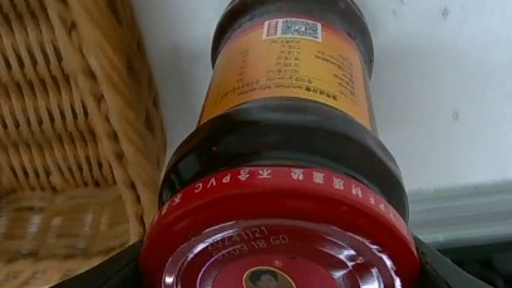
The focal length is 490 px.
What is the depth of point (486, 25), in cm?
22.2
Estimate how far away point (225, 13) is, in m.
0.193
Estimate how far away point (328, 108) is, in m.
0.124
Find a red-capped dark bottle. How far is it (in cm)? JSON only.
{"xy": [279, 258], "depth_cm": 10.7}
